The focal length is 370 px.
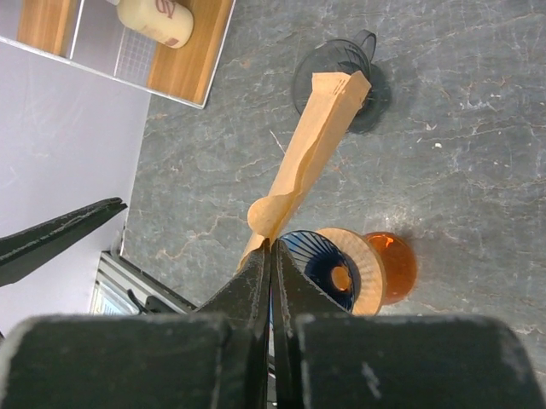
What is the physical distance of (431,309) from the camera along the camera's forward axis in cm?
42.5

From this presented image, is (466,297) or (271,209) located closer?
(271,209)

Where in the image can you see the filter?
(312,149)

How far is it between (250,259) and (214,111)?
1.912 ft

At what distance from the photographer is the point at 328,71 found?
0.466 meters

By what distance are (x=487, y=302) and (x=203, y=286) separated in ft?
1.466

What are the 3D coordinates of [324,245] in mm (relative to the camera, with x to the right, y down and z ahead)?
(48, 39, 345)

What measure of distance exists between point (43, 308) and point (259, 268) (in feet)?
2.882

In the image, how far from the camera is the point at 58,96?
2.281ft

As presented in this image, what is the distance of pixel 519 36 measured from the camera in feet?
1.265

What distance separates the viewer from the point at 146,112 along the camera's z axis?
0.823 metres

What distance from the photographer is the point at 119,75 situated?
2.410 ft

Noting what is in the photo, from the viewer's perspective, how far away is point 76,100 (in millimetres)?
721

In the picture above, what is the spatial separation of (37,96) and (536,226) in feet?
2.591

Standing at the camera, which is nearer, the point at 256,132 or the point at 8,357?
the point at 8,357

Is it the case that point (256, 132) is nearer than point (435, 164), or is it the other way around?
point (435, 164)

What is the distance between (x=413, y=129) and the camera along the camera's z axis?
448 millimetres

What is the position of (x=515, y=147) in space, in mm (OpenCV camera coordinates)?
(256, -60, 383)
